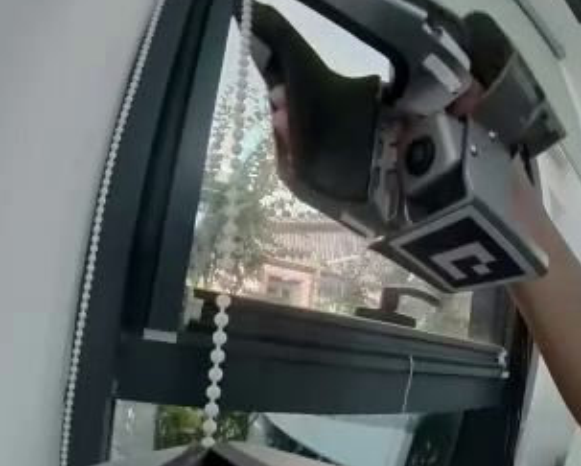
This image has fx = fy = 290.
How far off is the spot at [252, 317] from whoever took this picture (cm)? 28.0
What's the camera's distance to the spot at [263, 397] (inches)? 10.5
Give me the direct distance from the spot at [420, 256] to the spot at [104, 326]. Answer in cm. 21.5
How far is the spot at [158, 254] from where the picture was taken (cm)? 24.7
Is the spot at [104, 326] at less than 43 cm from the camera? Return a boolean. True
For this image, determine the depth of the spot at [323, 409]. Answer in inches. 11.7
